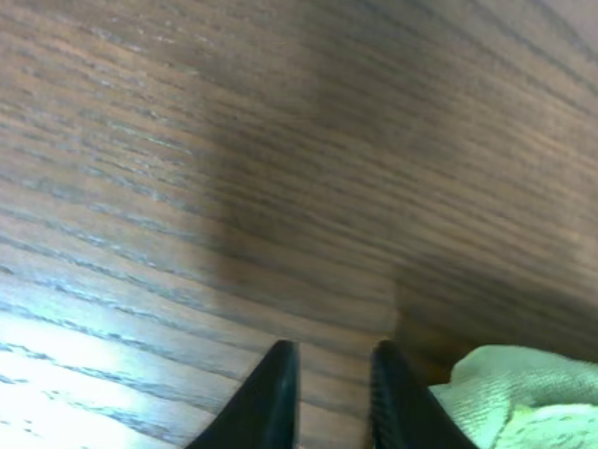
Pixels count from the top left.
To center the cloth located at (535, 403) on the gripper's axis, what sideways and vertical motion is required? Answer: Aligning the claw with the cloth located at (535, 403) in the tool frame takes 6.9 cm to the right and 5.5 cm down.
